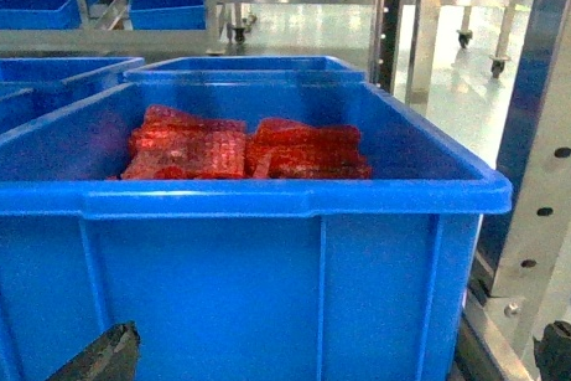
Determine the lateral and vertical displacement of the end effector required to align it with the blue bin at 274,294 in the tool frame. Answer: 2.1 centimetres to the left, then 11.5 centimetres down
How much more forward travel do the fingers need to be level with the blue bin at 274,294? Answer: 16.0 centimetres
